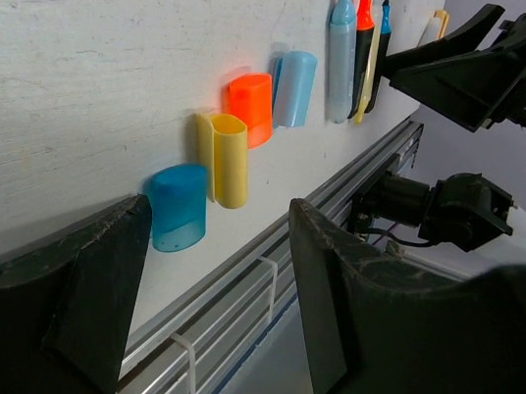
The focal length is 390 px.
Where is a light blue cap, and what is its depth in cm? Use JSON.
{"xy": [298, 66], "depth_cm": 20.2}
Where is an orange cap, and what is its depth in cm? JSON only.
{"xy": [250, 97], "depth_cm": 17.7}
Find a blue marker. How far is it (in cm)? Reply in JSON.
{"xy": [343, 14], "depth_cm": 24.8}
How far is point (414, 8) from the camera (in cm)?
45.0
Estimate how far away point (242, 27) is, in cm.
17.7
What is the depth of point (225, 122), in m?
0.170
